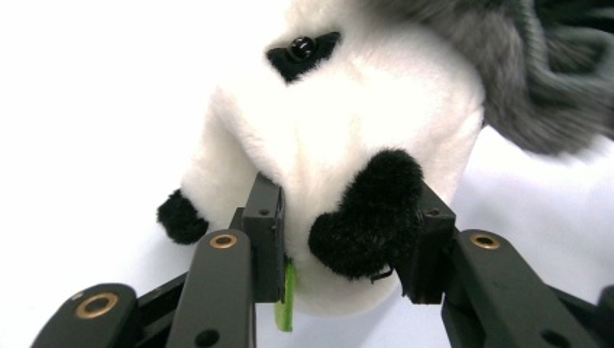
**i need the depth for the plush at (x=348, y=109)
[a] 3.7 inches
[b] 2.5 inches
[c] 5.3 inches**
a

**Find the difference in distance from the camera, the surface at (x=74, y=147) versus the surface at (x=461, y=264).
[a] 4.3 inches
[b] 7.0 inches**
a

**am i right that the surface at (x=3, y=192) is further from camera than the surface at (x=52, y=102)
[a] No
[b] Yes**
a

**How far apart are the plush at (x=348, y=109) and the surface at (x=3, y=192) in real space, point to point?
[a] 6.9 inches
[b] 3.8 inches
[c] 12.6 inches**
a

**What's the length of the vector from the surface at (x=422, y=181) to the surface at (x=314, y=84)?
[a] 3.5 inches
[b] 1.9 inches**
b

**How far back from the lens is the surface at (x=230, y=86)?
[a] 5.5 inches
[b] 8.0 inches
[c] 3.7 inches**
c

